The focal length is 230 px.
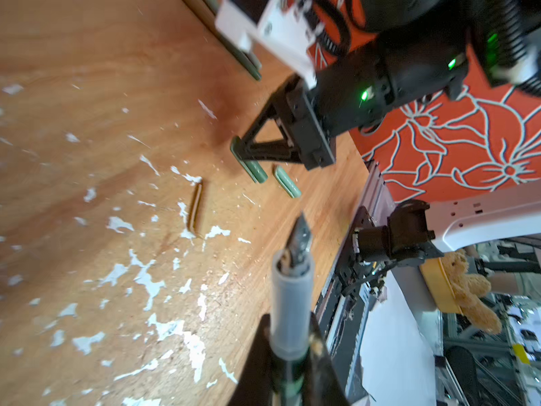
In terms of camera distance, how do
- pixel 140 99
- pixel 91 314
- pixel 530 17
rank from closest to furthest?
pixel 530 17 < pixel 91 314 < pixel 140 99

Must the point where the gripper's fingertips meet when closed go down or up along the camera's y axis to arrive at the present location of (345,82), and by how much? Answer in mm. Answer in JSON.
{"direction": "up", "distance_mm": 138}

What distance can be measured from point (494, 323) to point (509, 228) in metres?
0.638

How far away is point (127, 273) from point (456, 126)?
2.293ft

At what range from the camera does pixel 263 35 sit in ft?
0.558

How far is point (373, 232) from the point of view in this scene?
0.428 m

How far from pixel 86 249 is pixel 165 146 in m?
0.110

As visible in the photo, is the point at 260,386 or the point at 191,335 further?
the point at 191,335

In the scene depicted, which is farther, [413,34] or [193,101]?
[193,101]

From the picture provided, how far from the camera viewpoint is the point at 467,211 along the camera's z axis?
0.307 meters

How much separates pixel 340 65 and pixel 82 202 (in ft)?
0.749

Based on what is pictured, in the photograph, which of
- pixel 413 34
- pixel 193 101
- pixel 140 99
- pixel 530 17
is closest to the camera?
pixel 530 17

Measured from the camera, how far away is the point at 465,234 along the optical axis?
30.5 cm

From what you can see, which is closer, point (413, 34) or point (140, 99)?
point (413, 34)

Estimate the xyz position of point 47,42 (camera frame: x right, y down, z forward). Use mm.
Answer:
(-182, -123, 193)

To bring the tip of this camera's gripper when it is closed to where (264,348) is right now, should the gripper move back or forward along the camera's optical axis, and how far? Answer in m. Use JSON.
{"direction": "back", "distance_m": 0.021}

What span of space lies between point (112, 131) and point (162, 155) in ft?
0.144

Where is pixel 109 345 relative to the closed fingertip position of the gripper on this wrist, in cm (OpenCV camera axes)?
(-12.3, 5.0, 8.3)

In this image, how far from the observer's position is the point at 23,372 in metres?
0.151

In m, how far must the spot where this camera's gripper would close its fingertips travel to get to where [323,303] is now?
0.291

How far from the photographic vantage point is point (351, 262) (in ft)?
1.402

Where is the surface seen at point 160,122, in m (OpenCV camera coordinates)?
(-0.114, -0.079, 0.243)

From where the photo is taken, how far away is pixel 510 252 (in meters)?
0.989

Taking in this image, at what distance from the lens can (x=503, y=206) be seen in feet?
0.907

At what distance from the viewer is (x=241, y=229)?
0.282 metres

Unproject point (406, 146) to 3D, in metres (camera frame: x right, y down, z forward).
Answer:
(0.381, -0.148, 0.608)

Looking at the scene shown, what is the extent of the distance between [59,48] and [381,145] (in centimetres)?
67.0
